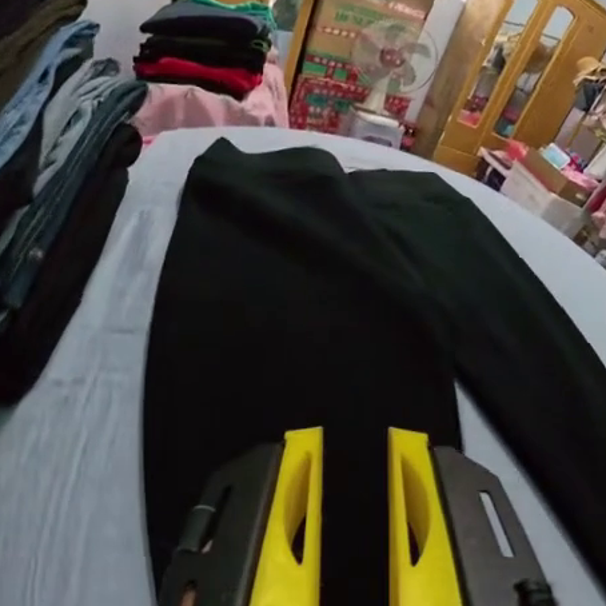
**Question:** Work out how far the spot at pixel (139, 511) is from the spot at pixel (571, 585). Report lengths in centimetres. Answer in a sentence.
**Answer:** Taking depth into account, the spot at pixel (139, 511) and the spot at pixel (571, 585) are 34.4cm apart.

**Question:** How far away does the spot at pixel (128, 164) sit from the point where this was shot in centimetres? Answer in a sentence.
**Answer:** The spot at pixel (128, 164) appears at a camera distance of 47.4cm.

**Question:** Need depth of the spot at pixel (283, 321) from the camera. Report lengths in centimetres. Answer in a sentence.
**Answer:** The spot at pixel (283, 321) lies at roughly 33.9cm from the camera.

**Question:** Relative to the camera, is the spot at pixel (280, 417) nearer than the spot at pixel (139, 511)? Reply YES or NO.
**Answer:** NO

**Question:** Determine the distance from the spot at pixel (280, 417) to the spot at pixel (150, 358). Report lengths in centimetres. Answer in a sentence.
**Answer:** In the real scene, the spot at pixel (280, 417) and the spot at pixel (150, 358) are separated by 11.8cm, point to point.

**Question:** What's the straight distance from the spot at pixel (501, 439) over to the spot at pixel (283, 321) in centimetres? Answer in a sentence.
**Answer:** The 3D distance between the spot at pixel (501, 439) and the spot at pixel (283, 321) comes to 22.5cm.

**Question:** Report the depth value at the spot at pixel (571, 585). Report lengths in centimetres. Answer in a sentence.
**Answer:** The distance from the camera to the spot at pixel (571, 585) comes out to 19.3cm.

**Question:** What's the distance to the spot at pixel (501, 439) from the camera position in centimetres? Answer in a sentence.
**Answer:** The z-distance from the camera to the spot at pixel (501, 439) is 29.2cm.

